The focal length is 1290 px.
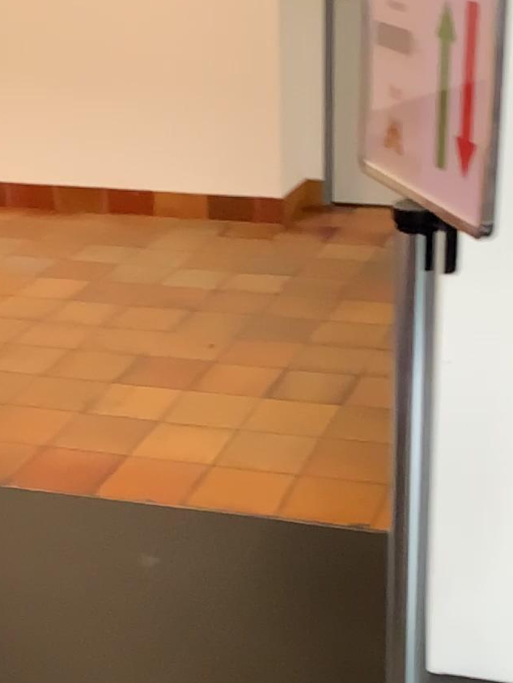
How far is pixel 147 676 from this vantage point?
253 centimetres

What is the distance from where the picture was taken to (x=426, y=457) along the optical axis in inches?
77.0

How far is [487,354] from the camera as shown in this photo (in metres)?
2.26

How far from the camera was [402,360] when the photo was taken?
1.89 m

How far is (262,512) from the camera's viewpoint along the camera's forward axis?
3188 millimetres

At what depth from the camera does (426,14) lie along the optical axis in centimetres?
174

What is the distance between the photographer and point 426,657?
2.35 m

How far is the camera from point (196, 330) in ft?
14.6
